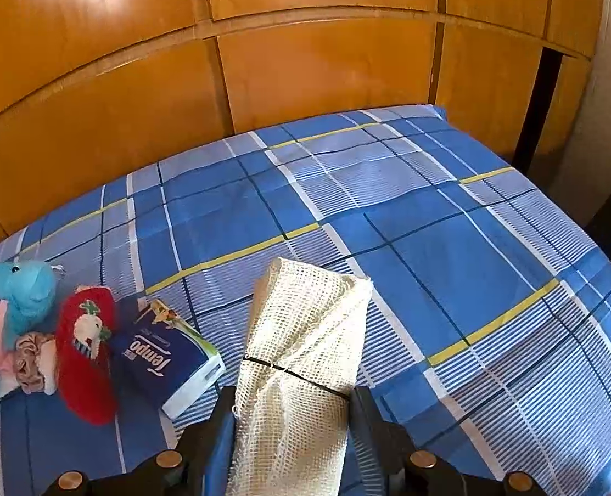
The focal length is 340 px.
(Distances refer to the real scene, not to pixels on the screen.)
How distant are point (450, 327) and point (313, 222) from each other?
0.488 ft

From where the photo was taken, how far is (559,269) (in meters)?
0.25

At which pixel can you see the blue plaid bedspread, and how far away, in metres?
(439, 262), 0.264 metres

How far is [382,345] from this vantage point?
0.21 meters

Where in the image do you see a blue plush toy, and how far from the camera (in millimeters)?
[22, 295], 203 millimeters

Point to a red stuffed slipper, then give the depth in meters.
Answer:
(85, 355), 0.177 meters

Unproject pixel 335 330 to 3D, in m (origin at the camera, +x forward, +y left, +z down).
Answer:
(0.112, -0.010, 0.028)

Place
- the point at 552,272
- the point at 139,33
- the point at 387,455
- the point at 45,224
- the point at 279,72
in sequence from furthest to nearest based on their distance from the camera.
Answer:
the point at 279,72, the point at 45,224, the point at 139,33, the point at 552,272, the point at 387,455

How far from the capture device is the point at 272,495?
84 mm

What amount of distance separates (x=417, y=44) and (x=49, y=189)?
0.60 m

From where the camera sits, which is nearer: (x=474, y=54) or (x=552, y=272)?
(x=552, y=272)

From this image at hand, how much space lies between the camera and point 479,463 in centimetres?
14.8

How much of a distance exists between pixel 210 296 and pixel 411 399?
0.534 feet

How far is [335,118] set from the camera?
458 millimetres

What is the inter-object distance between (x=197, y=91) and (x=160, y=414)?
0.38 meters

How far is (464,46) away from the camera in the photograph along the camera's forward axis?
19.65 inches

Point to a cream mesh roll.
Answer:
(297, 405)

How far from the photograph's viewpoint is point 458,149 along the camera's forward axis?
0.40 metres

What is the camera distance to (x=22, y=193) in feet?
1.13

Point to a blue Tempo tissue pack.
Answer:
[168,361]

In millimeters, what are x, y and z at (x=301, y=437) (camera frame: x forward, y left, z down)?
(95, 1, 60)
